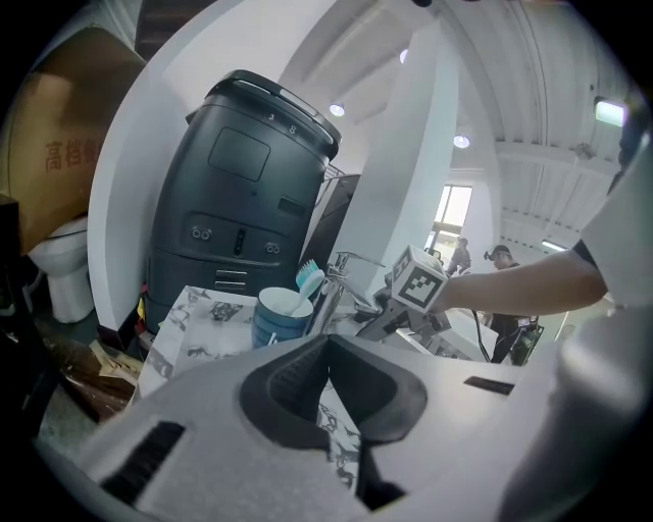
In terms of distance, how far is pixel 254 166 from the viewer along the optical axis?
39.6 cm

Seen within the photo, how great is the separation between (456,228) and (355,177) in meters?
5.56

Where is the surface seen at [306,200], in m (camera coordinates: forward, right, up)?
(0.564, -0.077, 0.229)

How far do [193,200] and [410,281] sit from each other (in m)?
0.54

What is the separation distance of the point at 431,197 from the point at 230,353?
0.63 meters

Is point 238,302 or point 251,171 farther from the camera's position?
point 251,171

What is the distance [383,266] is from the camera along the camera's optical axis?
0.40 meters

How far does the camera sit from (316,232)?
94.2cm

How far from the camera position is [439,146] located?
36.8 cm

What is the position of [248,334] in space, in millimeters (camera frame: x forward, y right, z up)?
(229, -132, -127)

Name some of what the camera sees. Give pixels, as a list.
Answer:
- toothbrush (308,278)

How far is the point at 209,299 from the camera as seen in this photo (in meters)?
0.21

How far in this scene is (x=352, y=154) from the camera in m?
5.00

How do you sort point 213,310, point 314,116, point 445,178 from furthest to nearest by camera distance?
point 445,178, point 314,116, point 213,310

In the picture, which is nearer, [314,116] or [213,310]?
[213,310]

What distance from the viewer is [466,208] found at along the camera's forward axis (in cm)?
398.7

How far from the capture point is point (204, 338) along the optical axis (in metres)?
0.18

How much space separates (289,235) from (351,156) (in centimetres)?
597.7
